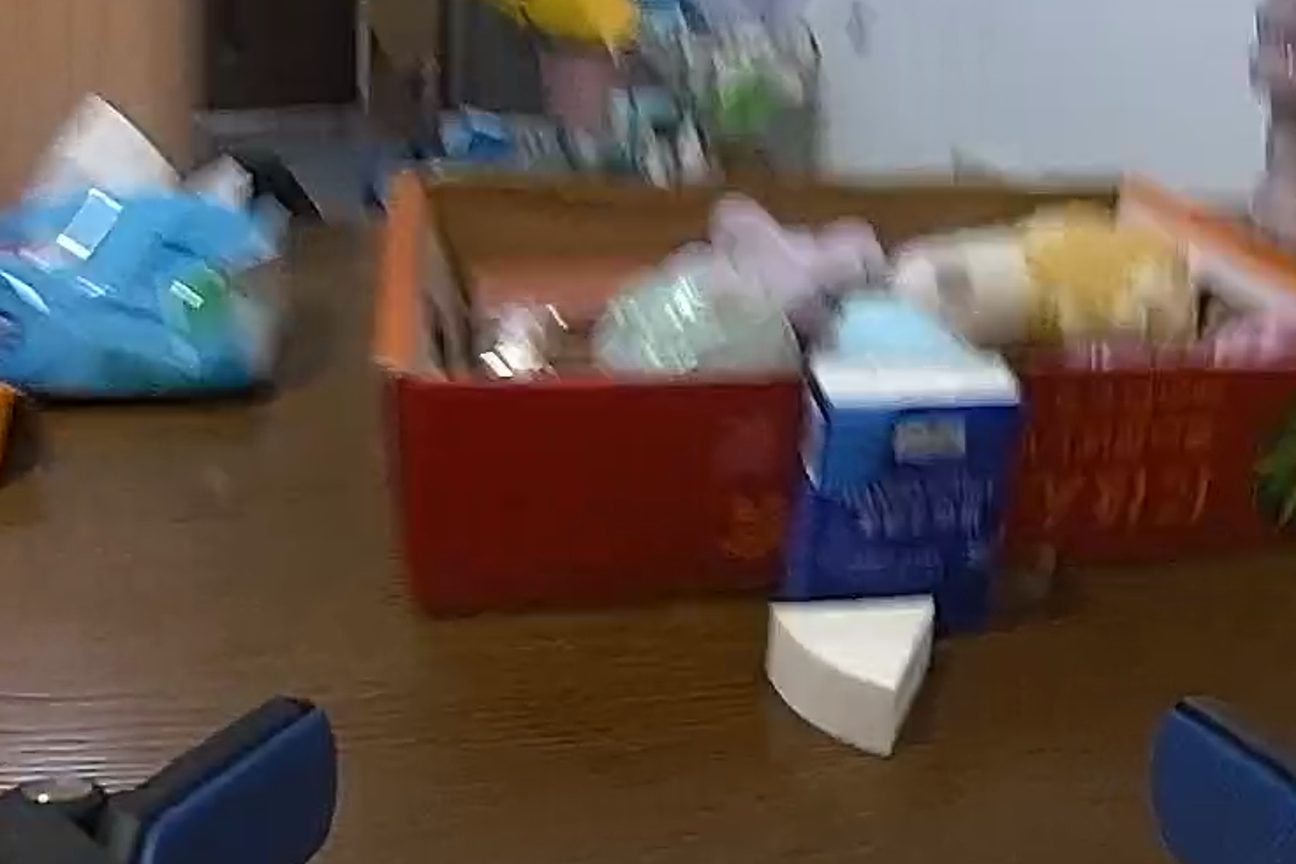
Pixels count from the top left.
[request] In an upside-down mirrored copy of this picture, flipped only top to bottom, which half holds the white wedge-shaped sponge: left or right?
[reply] right
[request] Suppose the robot wants the white wedge-shaped sponge to leave its view as fast as possible. Should it rotate the camera left or right?
[reply] left
